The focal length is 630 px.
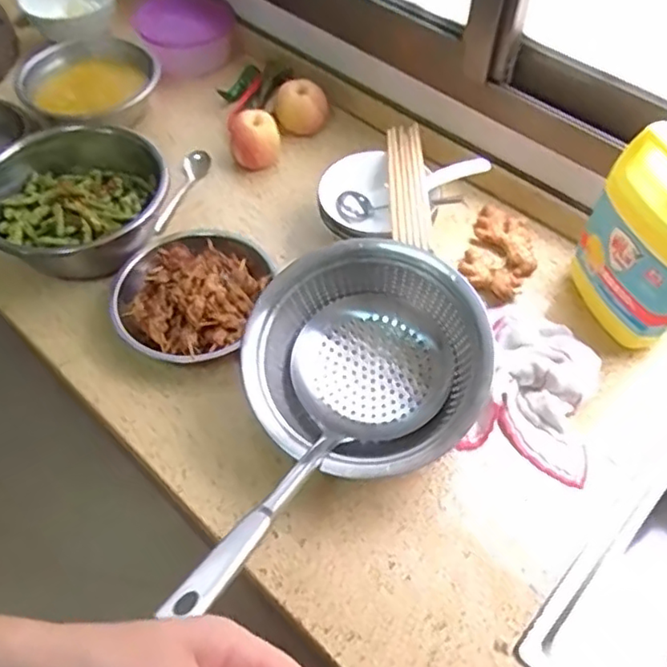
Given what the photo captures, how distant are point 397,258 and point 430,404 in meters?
0.16

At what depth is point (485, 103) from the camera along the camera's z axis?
84.6 cm

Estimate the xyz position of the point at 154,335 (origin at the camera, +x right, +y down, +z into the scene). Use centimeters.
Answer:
(-20.9, 0.2, 73.1)

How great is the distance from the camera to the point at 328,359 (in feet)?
2.30

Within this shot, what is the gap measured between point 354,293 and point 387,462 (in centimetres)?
21.5

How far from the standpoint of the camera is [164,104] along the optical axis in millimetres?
999

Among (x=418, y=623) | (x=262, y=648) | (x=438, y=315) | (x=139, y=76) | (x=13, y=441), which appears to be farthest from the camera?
(x=13, y=441)

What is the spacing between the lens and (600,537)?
0.61 metres

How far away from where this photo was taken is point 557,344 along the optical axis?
70.8cm

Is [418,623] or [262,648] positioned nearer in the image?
[262,648]

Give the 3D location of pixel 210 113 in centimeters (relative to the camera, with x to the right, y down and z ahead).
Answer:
(-20.2, -36.2, 103.0)

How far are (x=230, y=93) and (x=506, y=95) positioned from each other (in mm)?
447

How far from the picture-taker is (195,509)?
0.63 metres

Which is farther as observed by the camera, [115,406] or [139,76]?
[139,76]

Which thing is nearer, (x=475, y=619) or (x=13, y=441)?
(x=475, y=619)

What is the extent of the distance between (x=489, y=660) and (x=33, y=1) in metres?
1.26

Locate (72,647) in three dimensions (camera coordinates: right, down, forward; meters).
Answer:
(-0.112, 0.135, 0.270)

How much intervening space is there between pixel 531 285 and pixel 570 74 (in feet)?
0.99

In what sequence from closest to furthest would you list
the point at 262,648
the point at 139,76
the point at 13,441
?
the point at 262,648 < the point at 139,76 < the point at 13,441

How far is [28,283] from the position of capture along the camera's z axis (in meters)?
0.80

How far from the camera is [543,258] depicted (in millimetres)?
825

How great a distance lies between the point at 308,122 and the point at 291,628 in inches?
34.35

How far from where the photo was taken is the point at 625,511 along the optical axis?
2.079 ft
